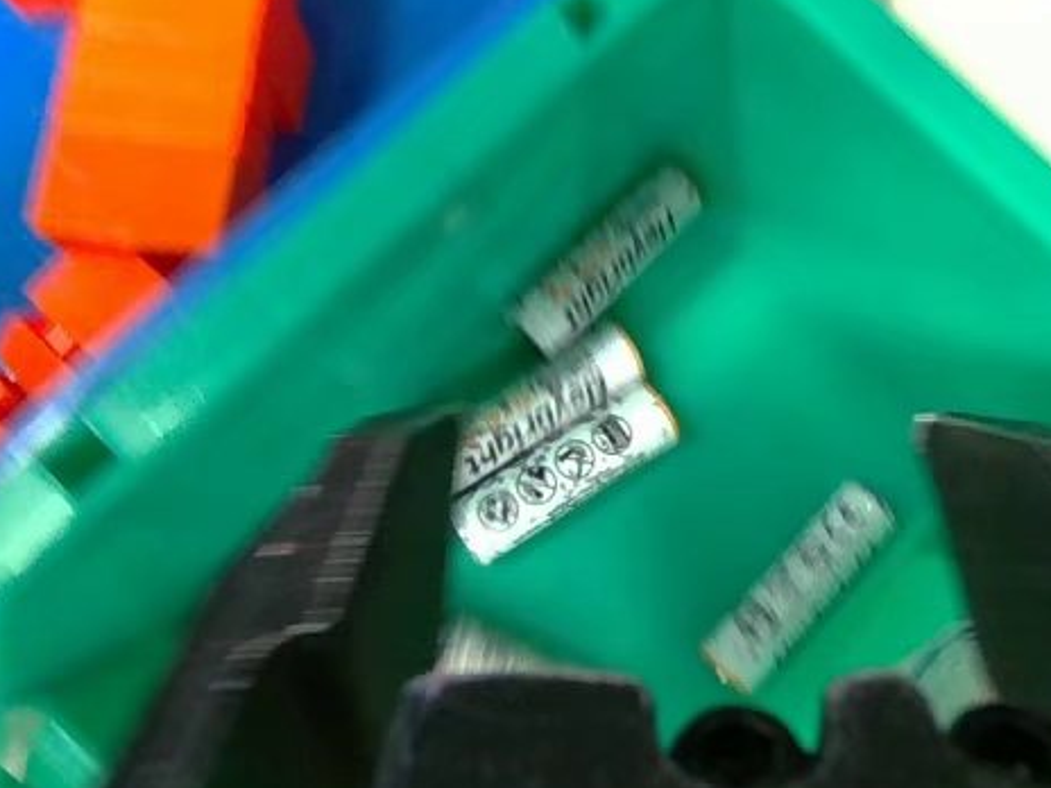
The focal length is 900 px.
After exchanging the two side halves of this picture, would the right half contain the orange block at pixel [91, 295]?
Yes.

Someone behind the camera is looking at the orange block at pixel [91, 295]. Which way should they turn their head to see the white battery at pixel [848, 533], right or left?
Right.

